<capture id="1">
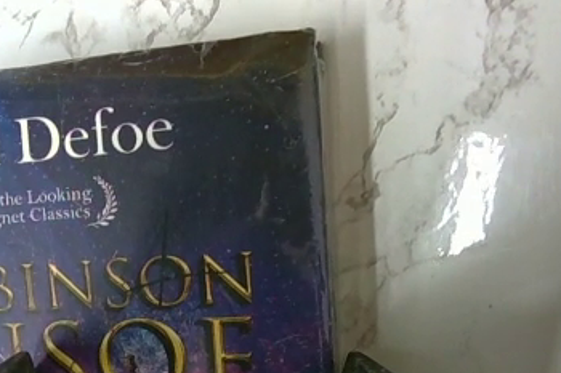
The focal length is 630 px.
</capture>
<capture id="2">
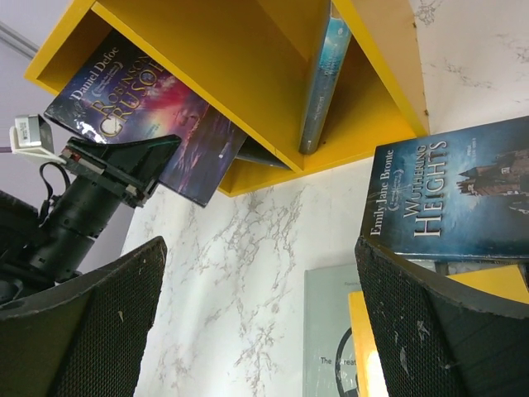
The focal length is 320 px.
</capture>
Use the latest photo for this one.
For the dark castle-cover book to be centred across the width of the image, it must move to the left.
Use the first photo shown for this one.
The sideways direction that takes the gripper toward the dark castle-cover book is left.
